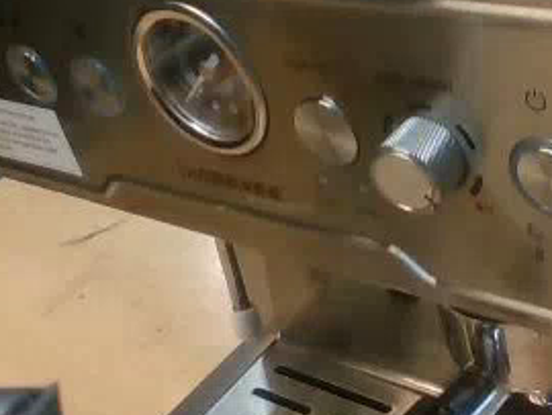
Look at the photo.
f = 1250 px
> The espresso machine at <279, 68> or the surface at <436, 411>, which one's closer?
The espresso machine at <279, 68>
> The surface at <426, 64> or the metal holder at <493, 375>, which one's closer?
The surface at <426, 64>
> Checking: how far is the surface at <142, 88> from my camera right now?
34.3 cm
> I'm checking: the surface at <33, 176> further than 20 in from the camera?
No
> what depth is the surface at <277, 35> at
29.3 cm
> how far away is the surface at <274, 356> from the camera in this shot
59.4 cm
